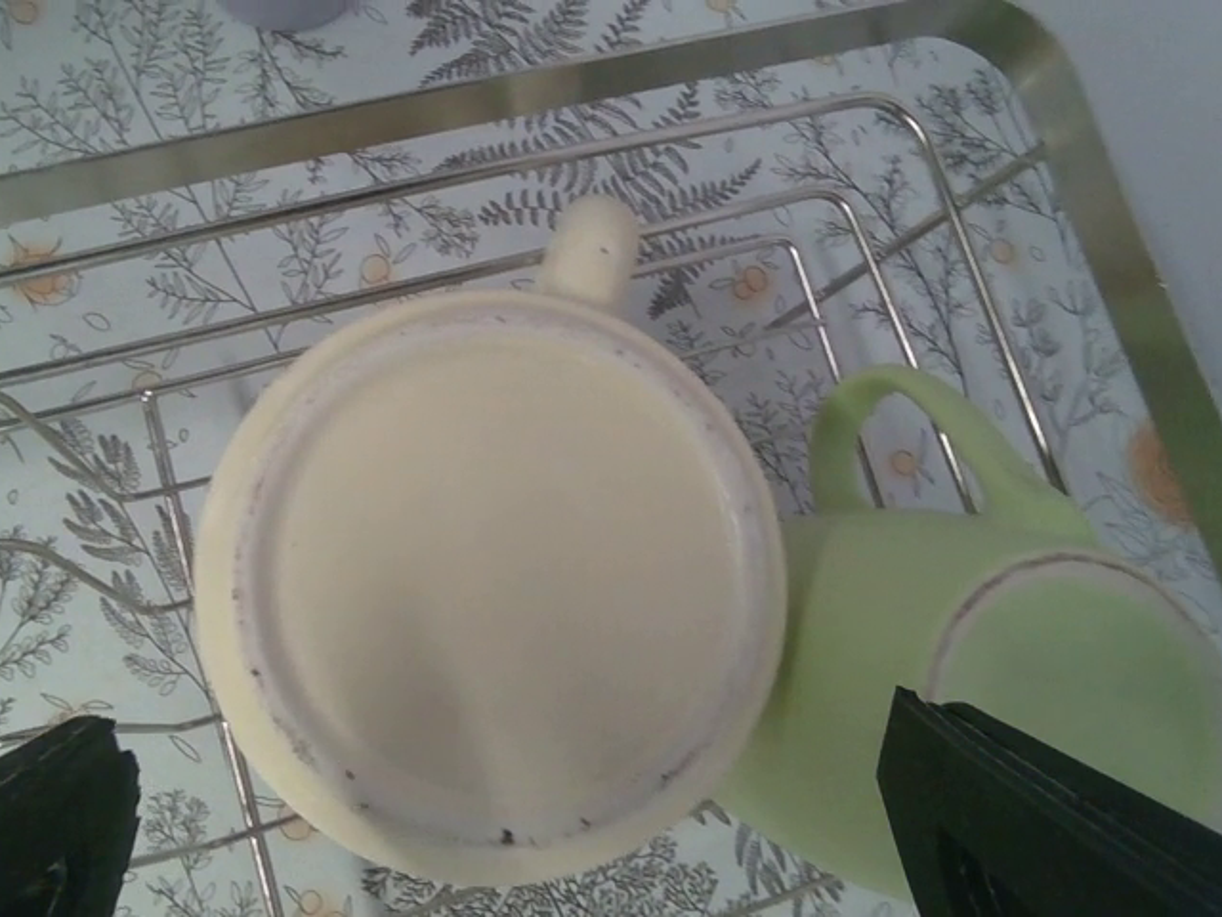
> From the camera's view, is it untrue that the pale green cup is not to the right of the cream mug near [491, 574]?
Yes.
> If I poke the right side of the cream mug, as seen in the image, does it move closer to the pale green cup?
No.
